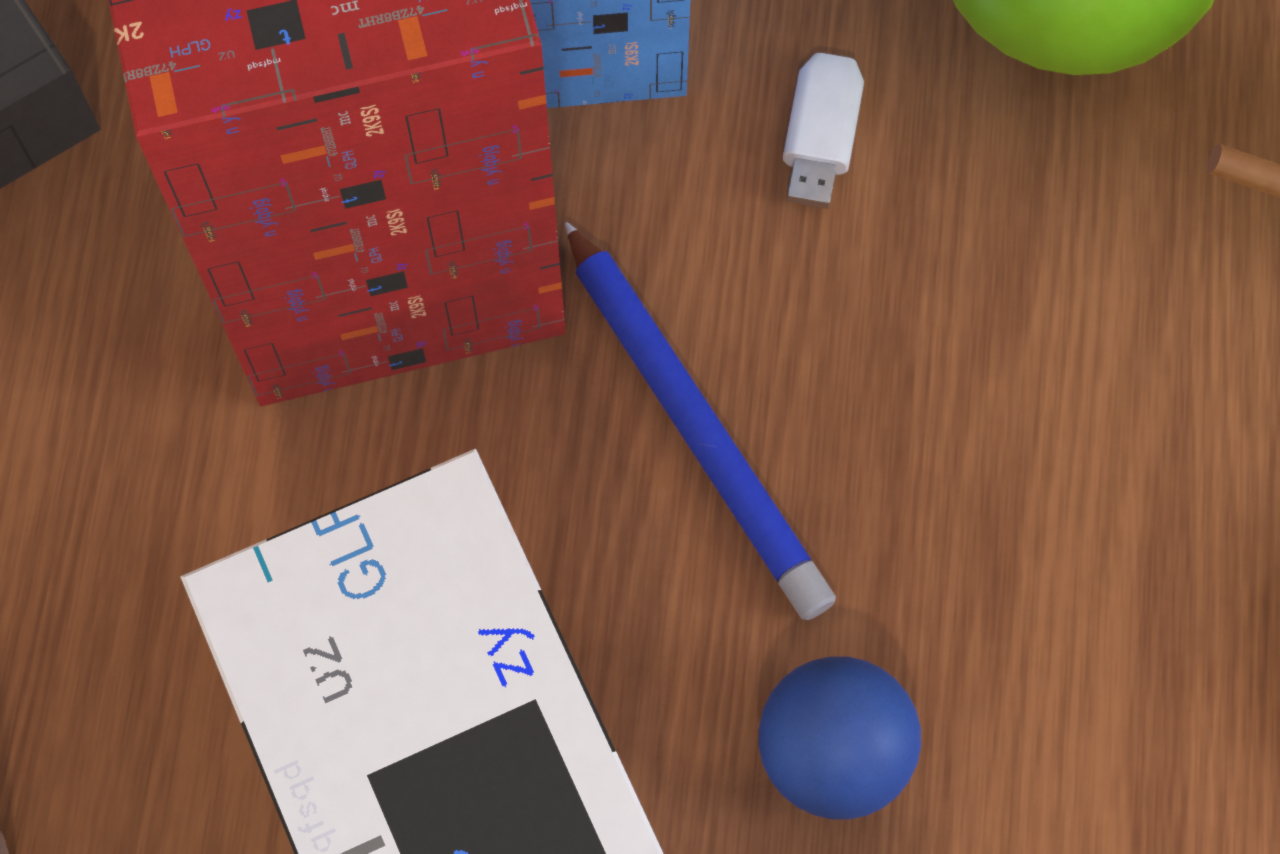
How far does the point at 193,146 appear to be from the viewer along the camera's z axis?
19.19 inches

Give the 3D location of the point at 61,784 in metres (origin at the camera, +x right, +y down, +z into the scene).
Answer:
(-0.150, 0.093, 0.600)

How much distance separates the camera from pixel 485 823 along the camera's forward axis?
1.461 ft

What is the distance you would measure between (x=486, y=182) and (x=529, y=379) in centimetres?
10.7

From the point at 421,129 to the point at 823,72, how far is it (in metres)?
0.18

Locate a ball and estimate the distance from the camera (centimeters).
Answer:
[839, 737], 56.3 centimeters

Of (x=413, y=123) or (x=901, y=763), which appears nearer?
(x=413, y=123)

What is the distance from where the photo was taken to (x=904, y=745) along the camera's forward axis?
569 mm

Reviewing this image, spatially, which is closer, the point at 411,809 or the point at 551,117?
the point at 411,809

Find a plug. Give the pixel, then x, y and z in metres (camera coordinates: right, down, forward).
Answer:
[822,127], at (0.051, -0.084, 0.651)

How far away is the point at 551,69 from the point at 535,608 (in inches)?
8.93

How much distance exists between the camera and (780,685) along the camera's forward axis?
0.58 meters

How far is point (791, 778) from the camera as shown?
570 mm

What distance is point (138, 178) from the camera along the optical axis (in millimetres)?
657

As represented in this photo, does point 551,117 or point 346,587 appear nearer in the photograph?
point 346,587

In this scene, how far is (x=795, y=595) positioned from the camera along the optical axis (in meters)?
0.61

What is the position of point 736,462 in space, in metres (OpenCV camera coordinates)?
(0.026, 0.009, 0.618)

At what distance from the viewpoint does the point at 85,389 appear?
63.6cm

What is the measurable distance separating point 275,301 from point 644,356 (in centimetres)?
10.8
